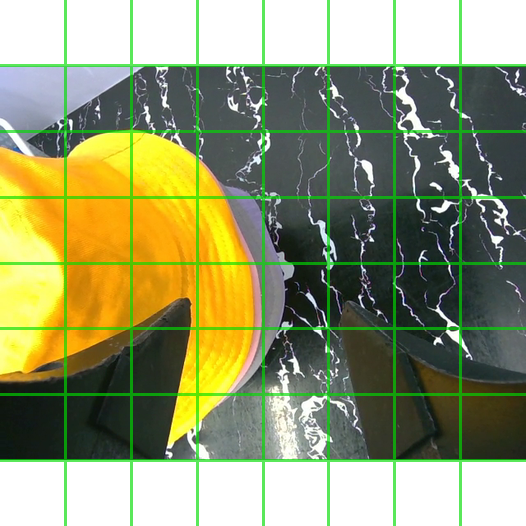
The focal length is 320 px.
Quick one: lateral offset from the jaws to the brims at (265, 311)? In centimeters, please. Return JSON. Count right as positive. {"right_cm": 0.1}
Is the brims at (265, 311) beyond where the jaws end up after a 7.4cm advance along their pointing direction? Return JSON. {"answer": false}
